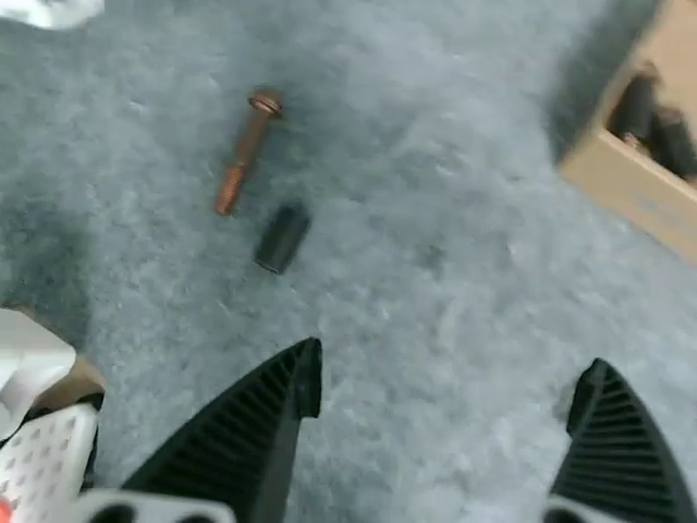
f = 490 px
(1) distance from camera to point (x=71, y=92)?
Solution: About 28.9 cm
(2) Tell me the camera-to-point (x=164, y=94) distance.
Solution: About 28.8 cm
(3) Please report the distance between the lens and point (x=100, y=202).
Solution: About 27.8 cm
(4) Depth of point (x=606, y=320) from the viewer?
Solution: About 26.6 cm
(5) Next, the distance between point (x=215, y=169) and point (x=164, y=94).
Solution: About 5.5 cm
